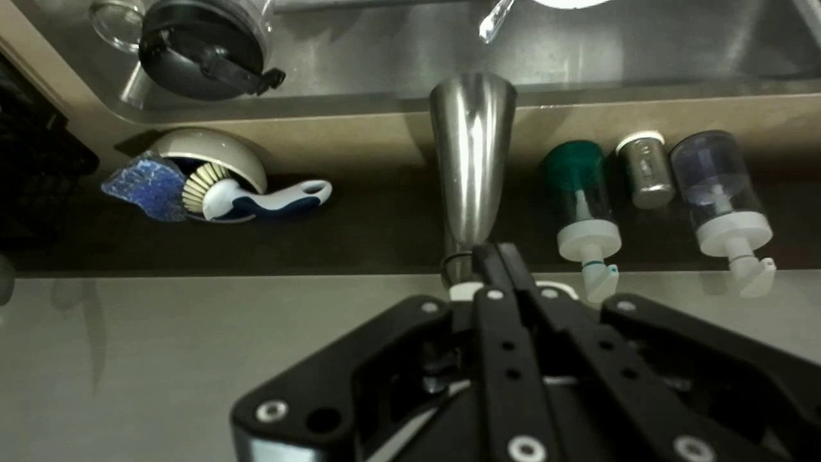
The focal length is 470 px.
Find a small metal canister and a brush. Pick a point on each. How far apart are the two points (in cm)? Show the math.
Small metal canister: at (639, 149), depth ≈ 47.8 cm
Brush: at (215, 194), depth ≈ 51.0 cm
Difference across the image ≈ 44.6 cm
Depth difference = 51.0 - 47.8 = 3.2 cm
Total distance = √(difference across the image² + depth difference²) = √(44.6² + 3.2²) = 44.7 cm
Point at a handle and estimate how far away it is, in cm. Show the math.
Location: (300, 197)
Edge pixels: (242, 210), (331, 192)
Size in pixels = √((331 - 242)² + (210 - 192)²) = 91 px
Actual size ≈ 10.1 cm
Depth = focal length × actual size / size in pixels = 470 × 10.1 / 91 = 52.2 cm
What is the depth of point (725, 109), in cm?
45.5
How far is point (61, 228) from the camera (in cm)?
59.9
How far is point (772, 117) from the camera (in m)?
0.46
